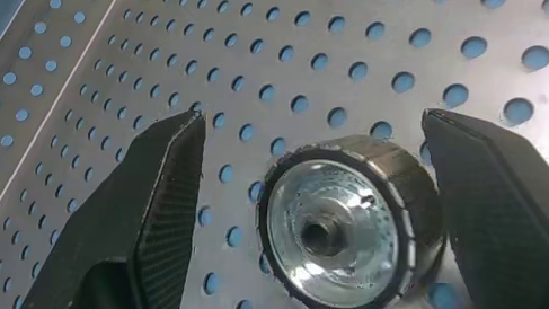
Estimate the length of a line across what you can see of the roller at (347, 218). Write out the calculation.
Real span ≈ 3.6 cm
Edge pixels: (297, 149), (403, 296)
Span in pixels = √((403 − 297)² + (296 − 149)²) = 181 px
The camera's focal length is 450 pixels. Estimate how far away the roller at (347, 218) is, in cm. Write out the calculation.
Distance = focal length × real span ÷ span in pixels = 450 × 3.6 ÷ 181 = 9.0 cm
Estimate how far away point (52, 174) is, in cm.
22.1
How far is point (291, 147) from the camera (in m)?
0.146
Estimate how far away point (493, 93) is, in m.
0.116
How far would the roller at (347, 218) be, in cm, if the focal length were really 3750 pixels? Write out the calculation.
Distance = focal length × real span ÷ span in pixels = 3750 × 3.6 ÷ 181 = 74.6 cm
